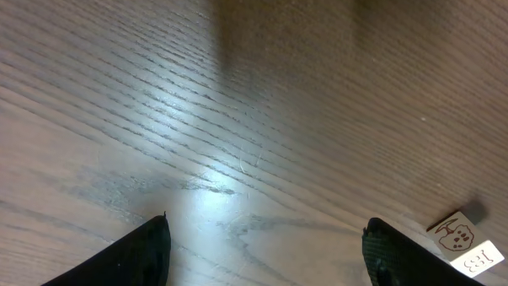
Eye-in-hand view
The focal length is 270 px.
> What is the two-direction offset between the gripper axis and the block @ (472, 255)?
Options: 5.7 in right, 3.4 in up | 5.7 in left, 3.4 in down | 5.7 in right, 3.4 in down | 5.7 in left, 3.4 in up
5.7 in right, 3.4 in down
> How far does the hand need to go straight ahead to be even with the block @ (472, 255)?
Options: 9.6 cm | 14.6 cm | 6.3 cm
6.3 cm
